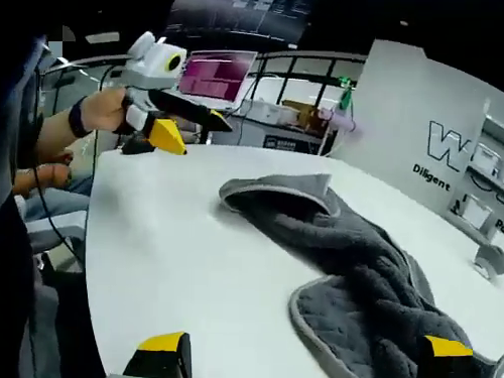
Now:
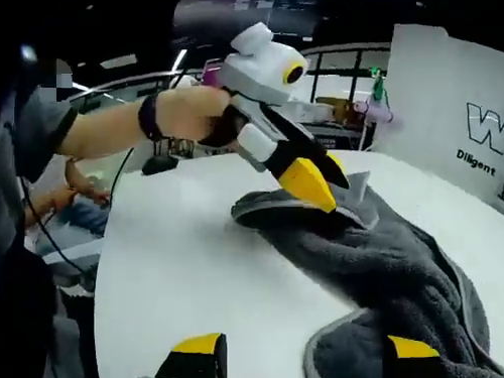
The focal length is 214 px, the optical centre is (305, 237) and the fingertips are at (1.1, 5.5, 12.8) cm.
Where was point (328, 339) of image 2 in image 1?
[306, 292]
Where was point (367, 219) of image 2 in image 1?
[331, 208]
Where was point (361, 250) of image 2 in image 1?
[328, 229]
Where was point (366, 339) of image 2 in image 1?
[337, 297]
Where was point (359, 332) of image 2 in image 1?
[330, 291]
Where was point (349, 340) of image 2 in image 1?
[323, 295]
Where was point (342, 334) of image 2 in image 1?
[317, 291]
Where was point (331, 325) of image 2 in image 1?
[306, 284]
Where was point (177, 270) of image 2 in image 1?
[168, 237]
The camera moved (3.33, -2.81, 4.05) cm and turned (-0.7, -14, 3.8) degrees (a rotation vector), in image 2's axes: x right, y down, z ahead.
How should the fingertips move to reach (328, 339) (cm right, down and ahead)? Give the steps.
Match in image 1: (306, 292)
Lens distortion: too large to triangulate
Depth by eye ≈ 14.5 cm
Right of the camera ≈ 1.7 cm
Down from the camera ≈ 7.6 cm
From the fingertips = (right, down, depth) - fingertips = (1.7, 7.6, 14.5) - (1.1, 5.5, 12.8) = (0.6, 2.1, 1.7) cm
If I closed now, would that point be between the fingertips? no
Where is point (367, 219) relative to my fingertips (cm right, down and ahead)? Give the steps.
Match in image 1: (331, 208)
Lens distortion: too large to triangulate
Depth by eye ≈ 23.2 cm
Right of the camera ≈ 7.0 cm
Down from the camera ≈ -2.0 cm
From the fingertips = (right, down, depth) - fingertips = (7.0, -2.0, 23.2) - (1.1, 5.5, 12.8) = (5.9, -7.5, 10.4) cm
If I closed now, would that point be between the fingertips? no
